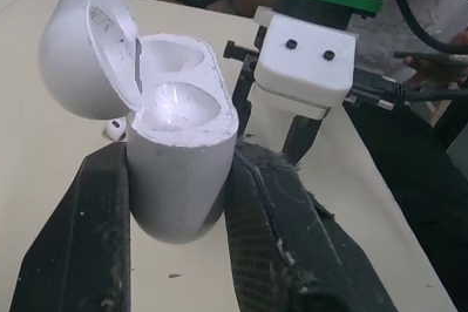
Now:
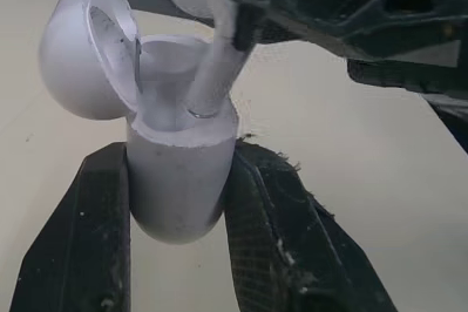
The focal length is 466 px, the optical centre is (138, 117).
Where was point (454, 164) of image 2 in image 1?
[354, 146]
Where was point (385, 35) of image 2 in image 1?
moved
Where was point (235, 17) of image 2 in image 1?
moved
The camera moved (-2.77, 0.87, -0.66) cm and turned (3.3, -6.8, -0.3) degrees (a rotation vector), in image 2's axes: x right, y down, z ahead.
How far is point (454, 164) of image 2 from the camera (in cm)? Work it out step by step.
Same point in image 1: (354, 146)
Lens distortion: too large to triangulate
Estimated depth ≈ 36.1 cm
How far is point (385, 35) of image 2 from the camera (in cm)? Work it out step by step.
Same point in image 1: it moved, so can't triangulate
Estimated depth ≈ 6.4 cm
